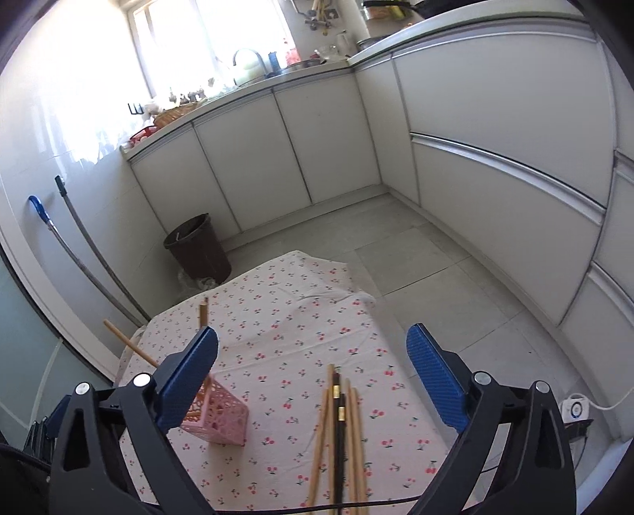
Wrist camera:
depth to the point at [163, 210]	108 cm
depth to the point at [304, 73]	86 cm
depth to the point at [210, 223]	101 cm
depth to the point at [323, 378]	32 cm
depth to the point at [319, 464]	22 cm
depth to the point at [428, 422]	23 cm
